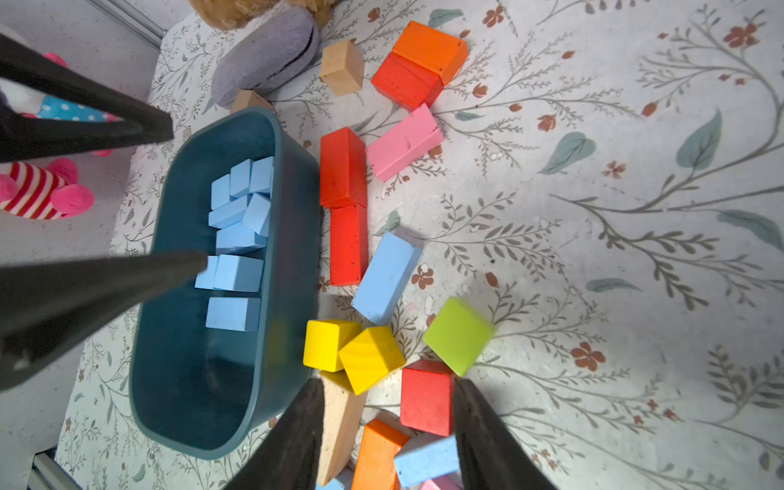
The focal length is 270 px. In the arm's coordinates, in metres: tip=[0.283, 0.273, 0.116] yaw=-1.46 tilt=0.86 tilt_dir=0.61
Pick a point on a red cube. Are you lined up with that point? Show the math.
Red cube: pixel (428, 376)
Going straight down, the gripper lands at: (451, 367)
Error right in the image ≈ -0.013 m
Error up in the image ≈ -0.006 m
Image right, in the arm's axes = (cos(yaw), sin(yaw)) = (cos(-1.46), sin(-1.46)) = (0.111, -0.994)
Image up, in the arm's axes = (-sin(yaw), cos(yaw)) = (0.994, 0.111)
Move = error right × image right + error up × image up = -0.013 × (0.111, -0.994) + (-0.006) × (0.994, 0.111) = (-0.007, 0.012) m
Goal = tip + move = (0.283, 0.273) + (-0.007, 0.012) = (0.276, 0.285) m
Distance to move = √((-0.007)² + 0.012²) = 0.014 m
Lined up (within 0.02 m)? 0.014 < 0.02, so yes
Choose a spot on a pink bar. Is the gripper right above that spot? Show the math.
Pink bar: pixel (415, 136)
Going straight down, the gripper lands at: (451, 367)
Error right in the image ≈ -0.023 m
Error up in the image ≈ 0.152 m
Image right, in the arm's axes = (cos(yaw), sin(yaw)) = (cos(-1.46), sin(-1.46)) = (0.111, -0.994)
Image up, in the arm's axes = (-sin(yaw), cos(yaw)) = (0.994, 0.111)
Move = error right × image right + error up × image up = -0.023 × (0.111, -0.994) + 0.152 × (0.994, 0.111) = (0.149, 0.040) m
Goal = tip + move = (0.283, 0.273) + (0.149, 0.040) = (0.432, 0.313) m
Distance to move = √(0.149² + 0.040²) = 0.154 m
Lined up (within 0.02 m)? 0.154 ≥ 0.02, so no
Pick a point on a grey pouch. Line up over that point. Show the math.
Grey pouch: pixel (276, 52)
Going straight down, the gripper lands at: (451, 367)
Error right in the image ≈ -0.168 m
Error up in the image ≈ 0.275 m
Image right, in the arm's axes = (cos(yaw), sin(yaw)) = (cos(-1.46), sin(-1.46)) = (0.111, -0.994)
Image up, in the arm's axes = (-sin(yaw), cos(yaw)) = (0.994, 0.111)
Move = error right × image right + error up × image up = -0.168 × (0.111, -0.994) + 0.275 × (0.994, 0.111) = (0.255, 0.198) m
Goal = tip + move = (0.283, 0.273) + (0.255, 0.198) = (0.538, 0.471) m
Distance to move = √(0.255² + 0.198²) = 0.323 m
Lined up already (within 0.02 m)? 0.323 ≥ 0.02, so no
